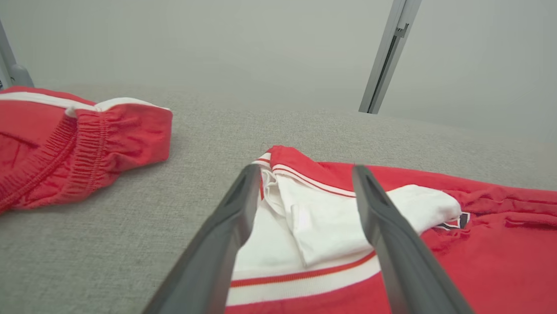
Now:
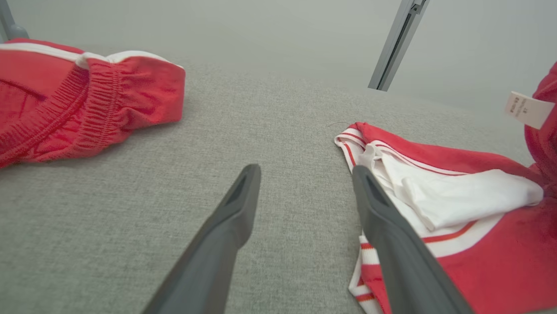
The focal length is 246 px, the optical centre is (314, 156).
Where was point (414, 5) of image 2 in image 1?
[398, 29]
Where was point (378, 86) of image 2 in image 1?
[368, 109]
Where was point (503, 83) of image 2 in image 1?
[492, 97]
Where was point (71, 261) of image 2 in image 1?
[57, 308]
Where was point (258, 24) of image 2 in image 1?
[250, 54]
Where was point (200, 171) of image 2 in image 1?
[185, 209]
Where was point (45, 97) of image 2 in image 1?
[37, 146]
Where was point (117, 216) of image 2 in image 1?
[102, 261]
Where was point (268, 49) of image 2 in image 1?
[261, 77]
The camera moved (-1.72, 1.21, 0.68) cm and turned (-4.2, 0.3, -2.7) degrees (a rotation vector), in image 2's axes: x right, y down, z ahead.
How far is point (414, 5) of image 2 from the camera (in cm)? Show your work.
Match in image 1: (398, 29)
Lens distortion: small
With the camera's turn undone = (398, 29) rotated by (4.2, -0.3, 2.7) degrees = (407, 10)
Parallax in x = 407 - 414 = -7 px, too small to triangulate
Depth ~ 61.3 cm
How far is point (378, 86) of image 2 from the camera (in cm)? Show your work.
Match in image 1: (368, 109)
Lens distortion: small
With the camera's turn undone = (368, 109) rotated by (4.2, -0.3, 2.7) degrees = (370, 93)
Parallax in x = 370 - 378 = -8 px, too small to triangulate
Depth ~ 75.0 cm
